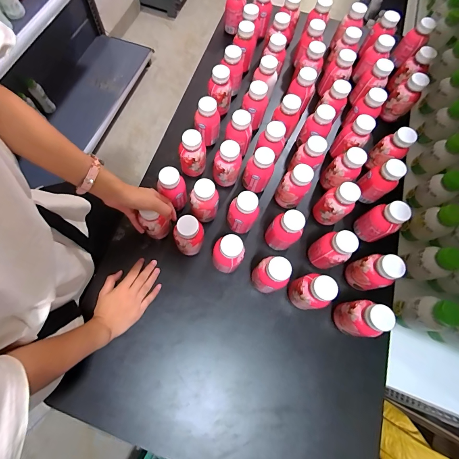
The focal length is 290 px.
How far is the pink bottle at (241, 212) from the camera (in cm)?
57.3
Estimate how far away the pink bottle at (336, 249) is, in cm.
55.4
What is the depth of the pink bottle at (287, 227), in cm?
56.3
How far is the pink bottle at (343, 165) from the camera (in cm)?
62.1
